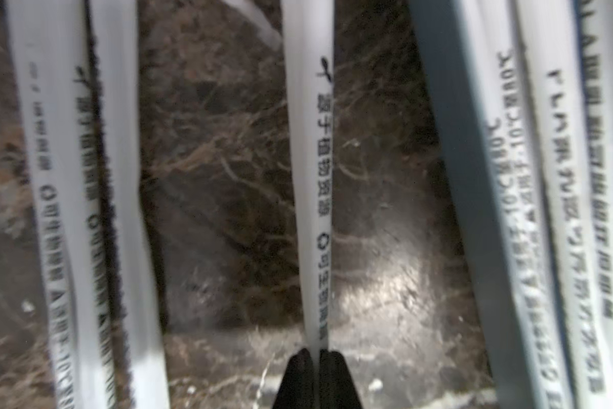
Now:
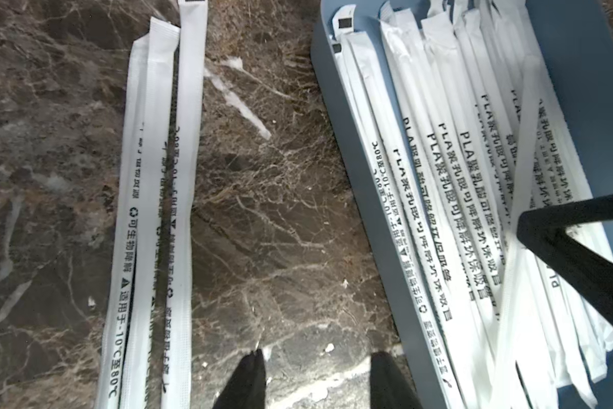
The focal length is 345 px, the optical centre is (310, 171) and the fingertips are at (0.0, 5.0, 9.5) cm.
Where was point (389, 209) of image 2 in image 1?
[514, 199]
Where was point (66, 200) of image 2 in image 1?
out of view
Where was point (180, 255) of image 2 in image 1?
[129, 259]
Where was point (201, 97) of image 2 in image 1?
out of view
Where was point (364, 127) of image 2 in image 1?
[484, 16]
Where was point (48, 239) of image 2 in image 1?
out of view
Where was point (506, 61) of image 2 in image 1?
out of view
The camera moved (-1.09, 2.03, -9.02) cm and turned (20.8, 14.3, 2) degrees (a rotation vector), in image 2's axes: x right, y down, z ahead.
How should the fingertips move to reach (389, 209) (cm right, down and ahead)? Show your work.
In image 1: (514, 199)
Lens distortion: small
Corrected for the turn = (514, 199) rotated by (-20.8, -14.3, -2) degrees = (426, 319)
Disparity in y = 319 - 209 = 110 px
Pixels from centre = 319 - 171 = 148 px
Depth = (focal length * move down - pixels from centre * move ahead) / disparity = (345 * 2.03 - 148 * (-9.02)) / 110 = (700.35 - (-1334.96)) / 110 = 2035.31 / 110 = 18.5 cm
Right of the camera = (x - centre x) * depth / focal length = (389 - 310) * 18.5 / 345 = 4.2 cm
Down from the camera = (y - centre y) * depth / focal length = (209 - 171) * 18.5 / 345 = 2.0 cm
From the fingertips = (right, down, depth) - fingertips = (4.2, 2.0, 18.5) - (0.0, 5.0, 9.5) = (4.2, -3.0, 9.0) cm
Between the fingers? no
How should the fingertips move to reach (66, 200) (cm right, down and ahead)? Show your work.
In image 1: out of view, so can't triangulate
Depth: about 15.4 cm
Right of the camera = (x - centre x) * depth / focal length = (66 - 310) * 15.4 / 345 = -10.9 cm
Down from the camera = (y - centre y) * depth / focal length = (200 - 171) * 15.4 / 345 = 1.3 cm
From the fingertips = (right, down, depth) - fingertips = (-10.9, 1.3, 15.4) - (0.0, 5.0, 9.5) = (-10.9, -3.7, 5.9) cm
Between the fingers? no
